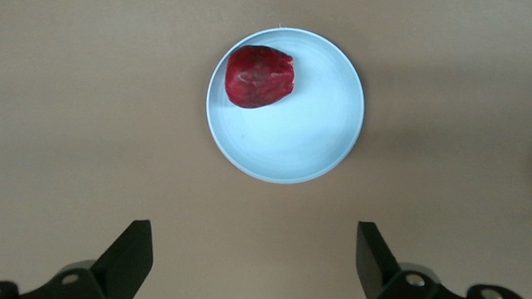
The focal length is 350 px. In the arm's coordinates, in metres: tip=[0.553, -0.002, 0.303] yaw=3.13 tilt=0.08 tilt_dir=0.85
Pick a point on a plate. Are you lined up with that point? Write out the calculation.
Plate: at (289, 140)
Spot straight below the gripper: (280, 124)
Offset right in the image ≈ 0.012 m
Offset up in the image ≈ -0.022 m
Image right, in the arm's axes = (cos(yaw), sin(yaw)) = (cos(3.13), sin(3.13)) = (-1.000, 0.012)
Image up, in the arm's axes = (-sin(yaw), cos(yaw)) = (-0.012, -1.000)
Move = offset right * image right + offset up * image up = 0.012 * (-1.000, 0.012) + (-0.022) * (-0.012, -1.000) = (-0.012, 0.022) m
New position = tip + move = (0.553, -0.002) + (-0.012, 0.022) = (0.541, 0.020) m
Distance to move = sqrt((-0.012)^2 + 0.022^2) = 0.025 m
Lined up (within 0.02 m)? 0.025 >= 0.02, so no
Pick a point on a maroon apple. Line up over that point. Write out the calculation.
Maroon apple: at (260, 75)
Spot straight below the gripper: (280, 124)
Offset right in the image ≈ -0.016 m
Offset up in the image ≈ 0.070 m
Image right, in the arm's axes = (cos(yaw), sin(yaw)) = (cos(3.13), sin(3.13)) = (-1.000, 0.012)
Image up, in the arm's axes = (-sin(yaw), cos(yaw)) = (-0.012, -1.000)
Move = offset right * image right + offset up * image up = -0.016 * (-1.000, 0.012) + 0.070 * (-0.012, -1.000) = (0.015, -0.070) m
New position = tip + move = (0.553, -0.002) + (0.015, -0.070) = (0.568, -0.072) m
Distance to move = sqrt(0.015^2 + (-0.070)^2) = 0.072 m
Already lined up (within 0.02 m)? 0.072 >= 0.02, so no
